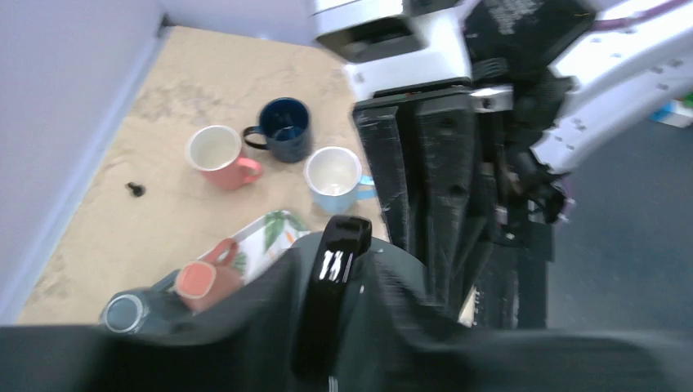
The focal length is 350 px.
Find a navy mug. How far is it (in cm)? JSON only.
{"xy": [282, 126], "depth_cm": 65.4}
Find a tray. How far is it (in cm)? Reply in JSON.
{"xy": [268, 236], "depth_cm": 59.4}
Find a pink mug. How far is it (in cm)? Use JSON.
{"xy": [215, 154], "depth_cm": 59.8}
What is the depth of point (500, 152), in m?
0.192
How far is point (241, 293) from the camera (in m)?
0.096
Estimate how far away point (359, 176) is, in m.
0.519
